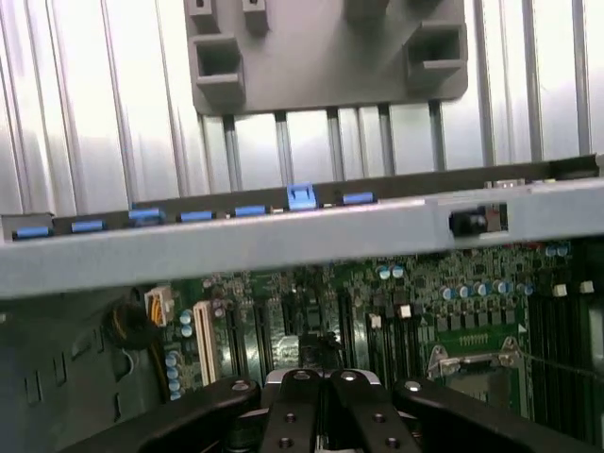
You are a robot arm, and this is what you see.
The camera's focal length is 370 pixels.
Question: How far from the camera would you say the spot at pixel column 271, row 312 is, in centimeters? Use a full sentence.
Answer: The spot at pixel column 271, row 312 sits 27.2 cm from the camera.

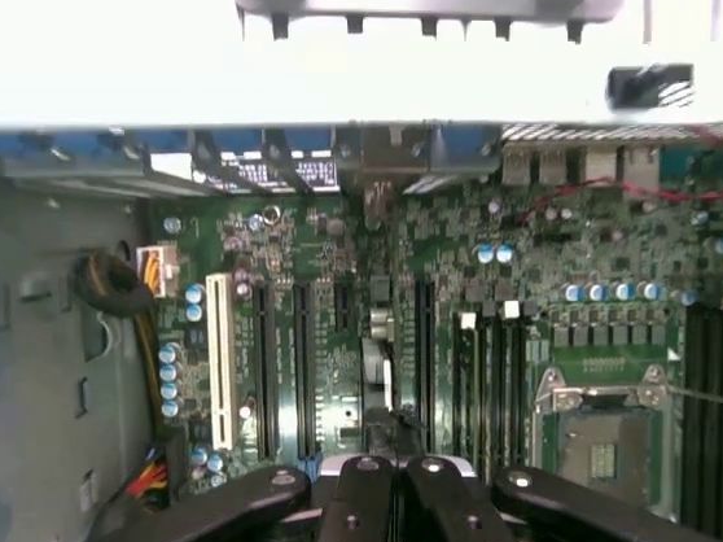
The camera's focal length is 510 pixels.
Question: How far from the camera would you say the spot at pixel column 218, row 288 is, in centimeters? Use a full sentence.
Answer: The spot at pixel column 218, row 288 sits 24.9 cm from the camera.

